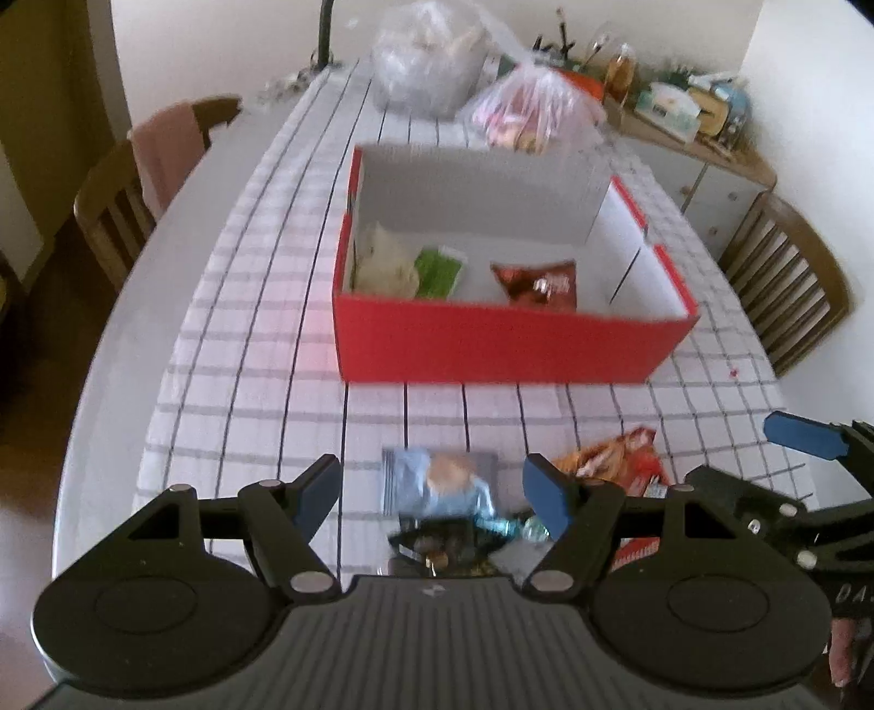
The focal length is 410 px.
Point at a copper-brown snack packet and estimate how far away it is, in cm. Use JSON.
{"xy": [550, 287], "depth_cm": 33.6}
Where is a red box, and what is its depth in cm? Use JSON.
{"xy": [550, 208], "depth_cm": 41.6}
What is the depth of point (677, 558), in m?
0.059
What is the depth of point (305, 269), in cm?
38.8
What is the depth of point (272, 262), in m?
0.389
